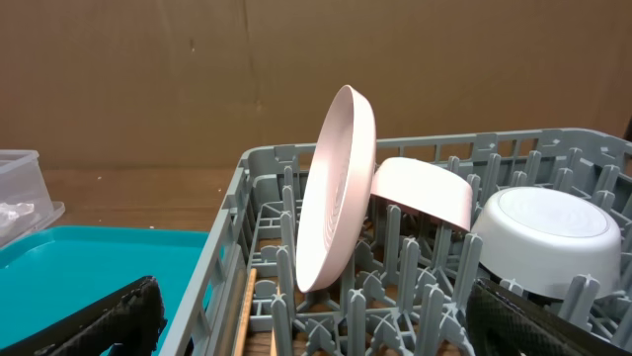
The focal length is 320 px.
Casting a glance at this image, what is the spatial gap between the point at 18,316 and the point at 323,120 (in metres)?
0.475

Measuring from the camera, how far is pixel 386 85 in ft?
1.776

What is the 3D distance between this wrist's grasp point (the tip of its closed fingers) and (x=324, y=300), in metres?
0.223

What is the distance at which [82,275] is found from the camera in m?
0.377

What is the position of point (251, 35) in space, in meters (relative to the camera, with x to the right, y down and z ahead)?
(-0.101, -0.231, 0.520)

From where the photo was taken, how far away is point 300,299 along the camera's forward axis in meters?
0.315

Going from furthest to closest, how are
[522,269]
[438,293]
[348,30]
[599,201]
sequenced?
[348,30] > [599,201] > [522,269] > [438,293]

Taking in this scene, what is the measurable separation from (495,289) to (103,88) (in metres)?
0.686

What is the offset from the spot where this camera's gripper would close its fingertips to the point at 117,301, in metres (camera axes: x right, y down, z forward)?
(-0.047, -0.005, -0.019)

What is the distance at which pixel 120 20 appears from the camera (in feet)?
1.725

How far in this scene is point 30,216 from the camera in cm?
45.1

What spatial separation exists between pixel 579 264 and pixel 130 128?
0.686 m

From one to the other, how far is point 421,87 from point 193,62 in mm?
391

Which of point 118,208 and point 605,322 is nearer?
point 605,322

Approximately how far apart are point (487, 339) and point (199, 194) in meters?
0.517

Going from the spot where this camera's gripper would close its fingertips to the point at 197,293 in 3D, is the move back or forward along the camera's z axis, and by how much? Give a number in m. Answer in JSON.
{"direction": "forward", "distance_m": 0.112}

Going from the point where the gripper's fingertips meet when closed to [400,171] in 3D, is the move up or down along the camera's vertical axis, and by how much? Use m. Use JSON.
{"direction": "up", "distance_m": 0.040}

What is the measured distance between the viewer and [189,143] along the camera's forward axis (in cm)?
61.8

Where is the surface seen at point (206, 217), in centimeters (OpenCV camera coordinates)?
(-16.0, 6.0, 48.0)

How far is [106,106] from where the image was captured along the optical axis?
59.6cm

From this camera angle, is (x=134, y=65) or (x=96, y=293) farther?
(x=134, y=65)

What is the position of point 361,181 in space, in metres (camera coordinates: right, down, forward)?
(0.031, 0.003, 0.207)

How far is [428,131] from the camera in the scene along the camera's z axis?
0.571 metres

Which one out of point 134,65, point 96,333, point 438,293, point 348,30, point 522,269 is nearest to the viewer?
point 96,333

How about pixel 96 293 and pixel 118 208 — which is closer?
pixel 96 293

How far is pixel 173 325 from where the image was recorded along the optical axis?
0.614 ft

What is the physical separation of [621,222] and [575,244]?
0.217m
